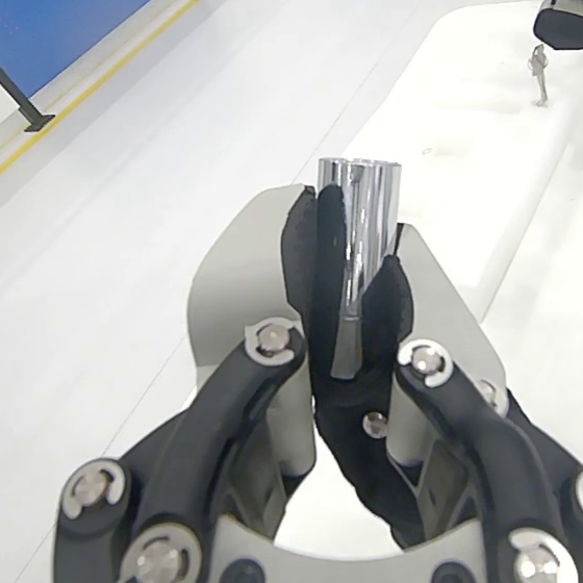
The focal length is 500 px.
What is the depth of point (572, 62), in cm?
59.6
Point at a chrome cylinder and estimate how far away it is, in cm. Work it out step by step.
Location: (368, 185)
Endpoints: (359, 159), (359, 369)
Apparent size = 369 − 159 = 210 px
True size ≈ 5.0 cm
Depth = focal length × true size / apparent size = 500 × 5.0 / 210 = 11.9 cm
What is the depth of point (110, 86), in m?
2.741
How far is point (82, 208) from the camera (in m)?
1.962
